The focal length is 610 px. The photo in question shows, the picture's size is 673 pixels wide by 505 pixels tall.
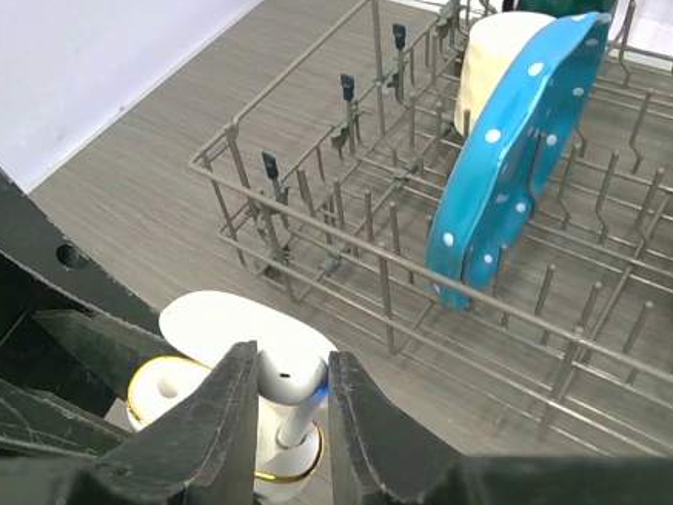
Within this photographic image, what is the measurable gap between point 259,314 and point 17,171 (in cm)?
65.6

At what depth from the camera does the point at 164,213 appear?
1.942 ft

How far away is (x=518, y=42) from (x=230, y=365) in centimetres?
43.3

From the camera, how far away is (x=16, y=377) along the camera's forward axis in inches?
7.01

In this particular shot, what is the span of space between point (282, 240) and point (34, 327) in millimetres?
368

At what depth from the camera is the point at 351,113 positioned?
518mm

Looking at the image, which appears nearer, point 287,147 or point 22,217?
point 22,217

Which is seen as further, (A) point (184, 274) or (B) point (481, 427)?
(A) point (184, 274)

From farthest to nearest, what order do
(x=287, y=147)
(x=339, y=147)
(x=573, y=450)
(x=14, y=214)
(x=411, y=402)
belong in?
(x=287, y=147) → (x=339, y=147) → (x=411, y=402) → (x=573, y=450) → (x=14, y=214)

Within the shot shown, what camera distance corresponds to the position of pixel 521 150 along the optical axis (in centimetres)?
42.9

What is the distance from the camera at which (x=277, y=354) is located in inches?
5.90

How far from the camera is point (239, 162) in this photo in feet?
1.394

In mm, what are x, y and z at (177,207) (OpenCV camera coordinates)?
(-158, -45, 594)

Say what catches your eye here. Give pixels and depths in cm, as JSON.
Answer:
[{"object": "white earbud", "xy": [291, 370], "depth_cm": 14.7}, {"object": "case", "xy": [165, 391], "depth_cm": 15.3}]

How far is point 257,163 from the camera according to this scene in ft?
2.040

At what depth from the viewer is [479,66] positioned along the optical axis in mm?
497

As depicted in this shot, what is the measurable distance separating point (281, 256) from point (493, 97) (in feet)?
0.755

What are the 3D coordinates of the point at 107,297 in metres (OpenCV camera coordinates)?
(-0.066, 0.013, 0.170)
